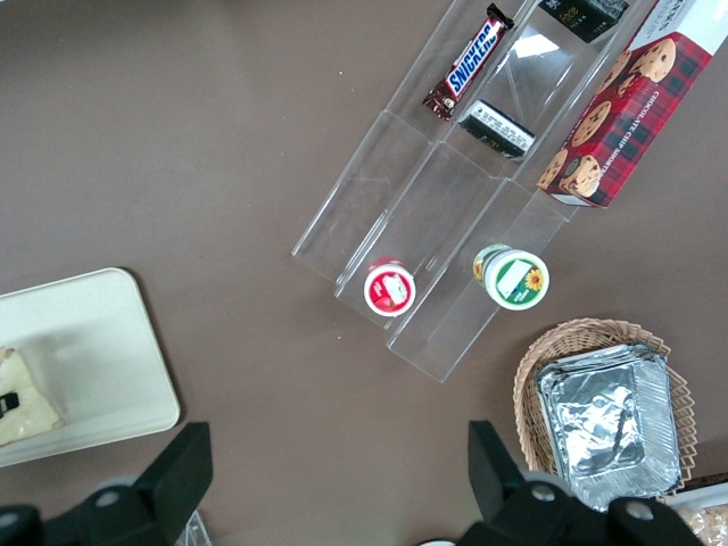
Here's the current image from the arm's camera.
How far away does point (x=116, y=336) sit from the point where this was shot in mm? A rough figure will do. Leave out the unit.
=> 645
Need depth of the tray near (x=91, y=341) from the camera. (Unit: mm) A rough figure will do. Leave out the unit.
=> 647
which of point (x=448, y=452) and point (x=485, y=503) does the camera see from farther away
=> point (x=448, y=452)
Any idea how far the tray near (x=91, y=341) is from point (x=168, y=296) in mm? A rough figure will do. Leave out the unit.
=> 132
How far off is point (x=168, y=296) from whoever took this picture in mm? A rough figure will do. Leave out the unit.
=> 636
